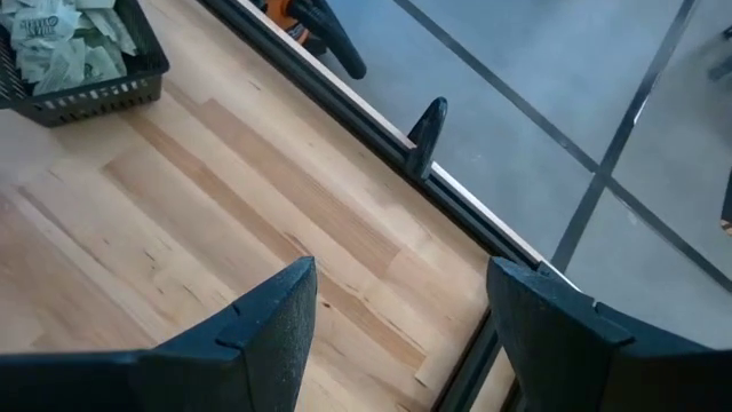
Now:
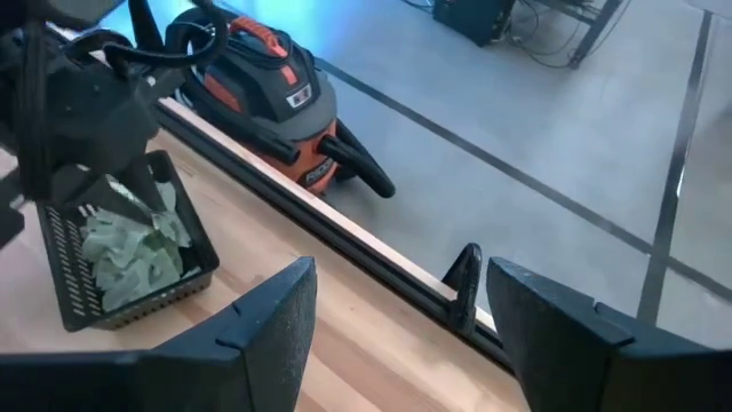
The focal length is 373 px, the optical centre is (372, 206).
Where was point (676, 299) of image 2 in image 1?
[605, 217]
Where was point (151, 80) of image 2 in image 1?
out of view
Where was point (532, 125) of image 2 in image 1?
[516, 28]
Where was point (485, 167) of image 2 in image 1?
[461, 66]
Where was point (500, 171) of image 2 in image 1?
[475, 72]
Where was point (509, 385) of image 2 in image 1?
[451, 230]
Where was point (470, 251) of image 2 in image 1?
[437, 105]
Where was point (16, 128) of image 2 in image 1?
out of view
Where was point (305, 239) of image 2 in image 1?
[266, 69]
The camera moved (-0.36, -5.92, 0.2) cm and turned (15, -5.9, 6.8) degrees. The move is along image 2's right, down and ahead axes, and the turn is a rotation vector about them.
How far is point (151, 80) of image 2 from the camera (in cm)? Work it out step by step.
Match in image 1: out of view, so can't triangulate
Depth: about 26.6 cm
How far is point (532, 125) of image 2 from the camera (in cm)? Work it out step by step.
Match in image 1: (516, 28)
Lens distortion: small
With the camera's turn undone = (516, 28) rotated by (-15, 5.9, -6.8) degrees = (531, 115)
Parallax in y = 115 - 125 = -10 px
Pixels from centre = 115 - 206 = -91 px
Depth = (focal length * move down - pixels from centre * move ahead) / parallax = (373 * (-5.92) - (-91) * 0.2) / (-10) = (-2208.16 - (-18.2)) / (-10) = -2189.96 / (-10) = 219.0 cm
